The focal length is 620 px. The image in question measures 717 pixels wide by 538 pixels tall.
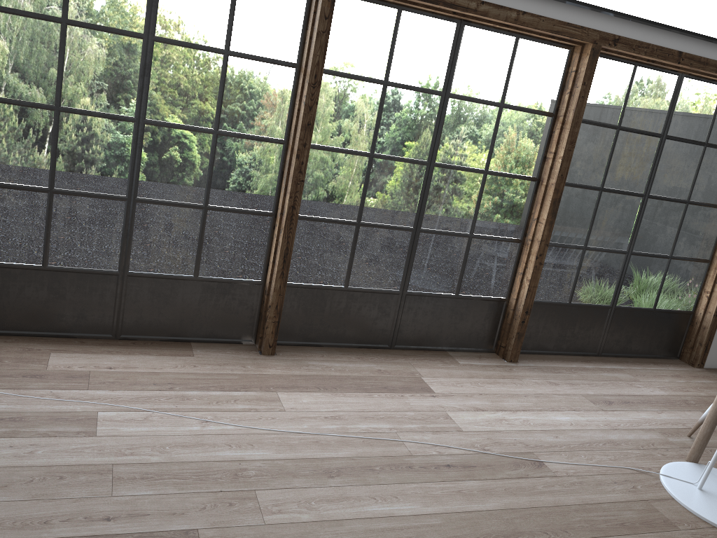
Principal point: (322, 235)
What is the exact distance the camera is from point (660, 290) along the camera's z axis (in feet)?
15.7

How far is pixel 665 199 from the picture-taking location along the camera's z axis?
179 inches

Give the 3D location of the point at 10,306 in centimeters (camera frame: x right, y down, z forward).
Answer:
(-170, 39, 337)

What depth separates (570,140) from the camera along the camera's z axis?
3.99 meters

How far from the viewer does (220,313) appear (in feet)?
12.3

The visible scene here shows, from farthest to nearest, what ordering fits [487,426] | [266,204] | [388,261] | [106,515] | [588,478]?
[388,261] > [266,204] > [487,426] > [588,478] > [106,515]

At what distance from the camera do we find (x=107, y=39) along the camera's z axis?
3168 millimetres

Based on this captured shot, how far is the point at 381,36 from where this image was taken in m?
3.59

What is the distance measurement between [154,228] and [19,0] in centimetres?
132

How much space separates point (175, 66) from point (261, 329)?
5.27 feet

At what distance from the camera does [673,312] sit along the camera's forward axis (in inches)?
192

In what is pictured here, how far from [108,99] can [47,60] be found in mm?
340

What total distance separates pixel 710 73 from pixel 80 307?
4347 millimetres

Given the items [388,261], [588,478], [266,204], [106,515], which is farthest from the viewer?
[388,261]

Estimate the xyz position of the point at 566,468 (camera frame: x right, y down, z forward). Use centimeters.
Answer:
(121, 116, 308)

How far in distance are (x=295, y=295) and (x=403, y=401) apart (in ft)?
3.04

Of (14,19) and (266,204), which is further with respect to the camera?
(266,204)

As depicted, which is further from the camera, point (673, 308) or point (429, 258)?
point (673, 308)

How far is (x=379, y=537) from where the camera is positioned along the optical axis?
7.70ft

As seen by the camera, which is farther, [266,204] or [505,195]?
[505,195]

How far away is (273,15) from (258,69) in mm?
295

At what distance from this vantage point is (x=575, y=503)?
2797mm

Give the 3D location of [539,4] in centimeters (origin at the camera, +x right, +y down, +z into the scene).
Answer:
(128, -137, 368)
